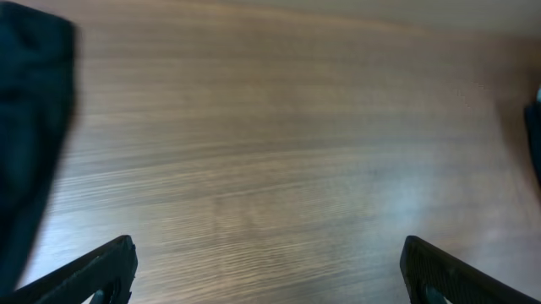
In the image from the wrist camera, what shift lines the gripper up on the black garment at (36, 34), in centimeters? Roughly is fine. Digits only. Use signs: + is right and down. [-25, -6]
How much farther forward along the approach axis is the black garment at (36, 34) than the fingertips, in centimeters? Roughly is fine. Digits only. 24
